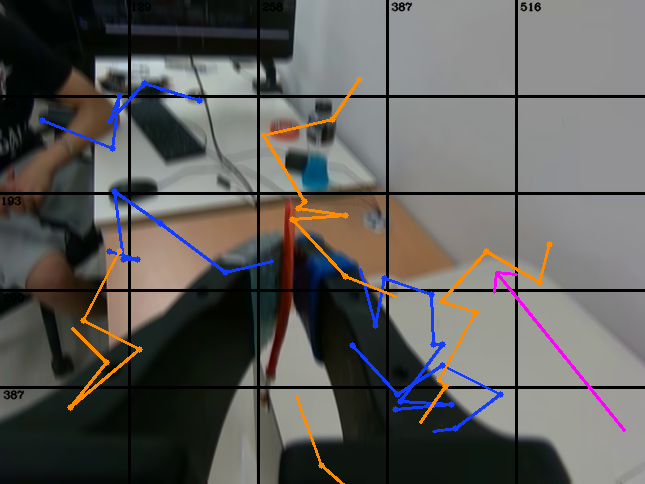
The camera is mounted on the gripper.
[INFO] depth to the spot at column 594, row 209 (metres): 0.588
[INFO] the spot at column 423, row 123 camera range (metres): 0.895
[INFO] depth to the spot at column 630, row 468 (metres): 0.362
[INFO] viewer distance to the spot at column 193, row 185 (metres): 0.972
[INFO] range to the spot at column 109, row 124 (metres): 1.119
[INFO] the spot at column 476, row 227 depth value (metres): 0.811
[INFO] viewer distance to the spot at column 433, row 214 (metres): 0.926
